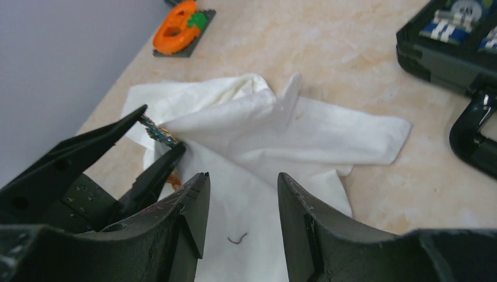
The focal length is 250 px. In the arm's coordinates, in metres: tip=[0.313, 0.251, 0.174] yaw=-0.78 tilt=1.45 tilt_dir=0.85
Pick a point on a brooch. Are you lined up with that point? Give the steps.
Brooch: pixel (157, 131)
Going straight down, the gripper lands at: (311, 234)
Error right in the image ≈ -0.084 m
Error up in the image ≈ 0.061 m
Image right, in the arm's axes = (cos(yaw), sin(yaw)) = (cos(-0.78), sin(-0.78)) = (0.711, -0.703)
Image up, in the arm's axes = (-sin(yaw), cos(yaw)) = (0.703, 0.711)
Move = error right × image right + error up × image up = -0.084 × (0.711, -0.703) + 0.061 × (0.703, 0.711) = (-0.017, 0.102) m
Target = tip + move = (0.313, 0.251) + (-0.017, 0.102) = (0.296, 0.353) m
Distance to move = √((-0.017)² + 0.102²) = 0.103 m
Lined up (within 0.02 m)? 0.103 ≥ 0.02, so no
